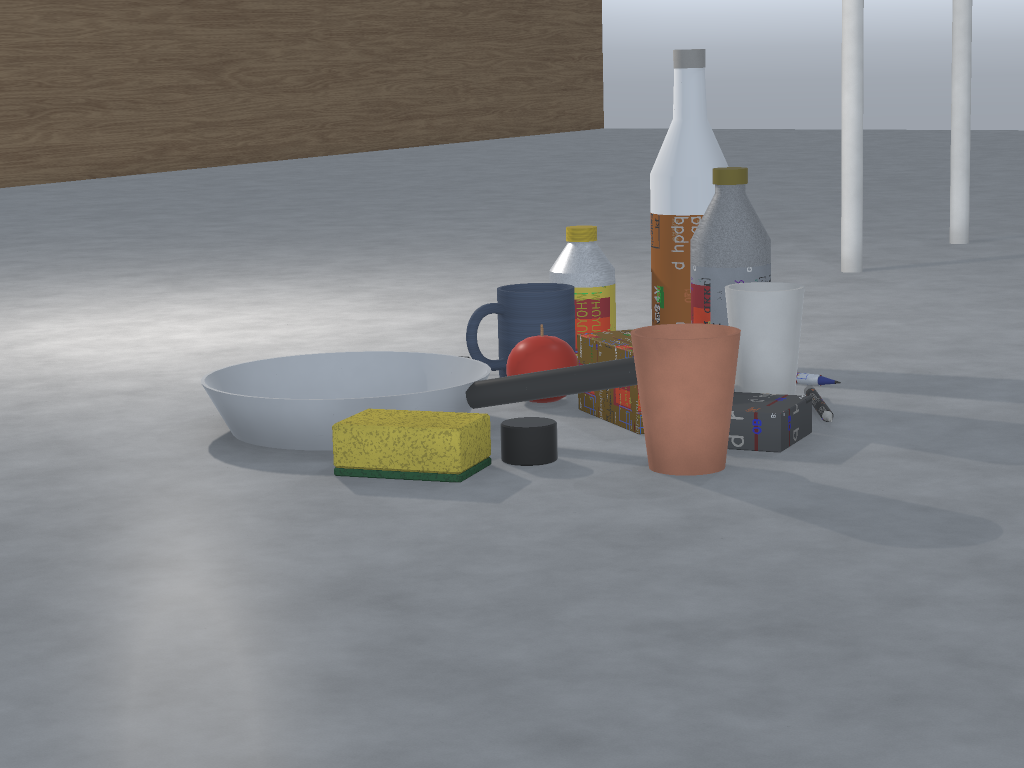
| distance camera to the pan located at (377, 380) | 1.76 m |
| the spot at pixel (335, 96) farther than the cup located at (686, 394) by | 4.22 m |
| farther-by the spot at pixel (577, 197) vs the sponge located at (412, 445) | 2.51 m |
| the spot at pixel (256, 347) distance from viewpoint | 2.11 m |
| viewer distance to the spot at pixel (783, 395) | 1.59 m |
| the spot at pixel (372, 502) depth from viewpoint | 1.39 m |
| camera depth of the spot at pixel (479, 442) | 1.48 m |
